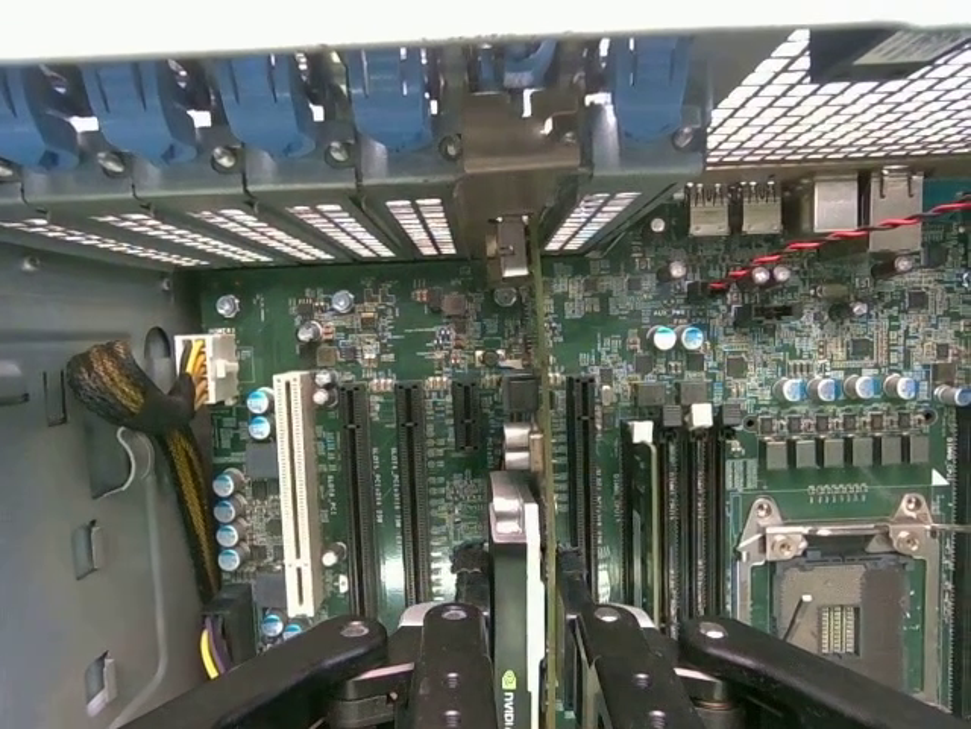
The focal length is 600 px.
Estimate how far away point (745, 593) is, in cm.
22.0
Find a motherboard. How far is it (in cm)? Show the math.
Pixel: (756, 439)
Opposite edges: (213, 412), (958, 463)
Size in pixels = √((958 − 213)² + (463 − 412)²) = 747 px
Physical size ≈ 27.5 cm
Distance = focal length × physical size ÷ size in pixels = 600 × 27.5 ÷ 747 = 22.1 cm
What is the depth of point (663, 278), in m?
0.21
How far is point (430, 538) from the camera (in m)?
0.22
